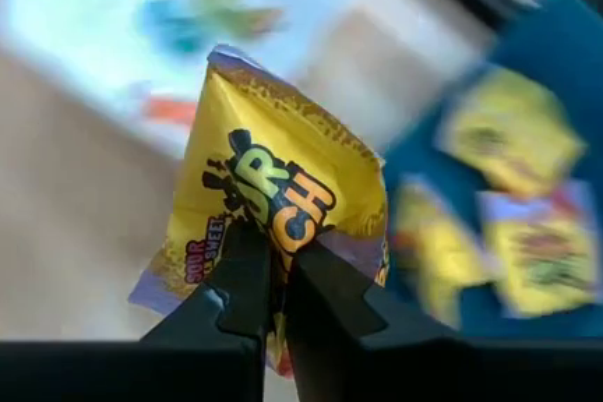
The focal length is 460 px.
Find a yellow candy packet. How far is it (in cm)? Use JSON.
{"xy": [282, 172], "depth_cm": 9.5}
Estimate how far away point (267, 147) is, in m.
0.10
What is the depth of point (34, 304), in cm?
26.1
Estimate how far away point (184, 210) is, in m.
0.11
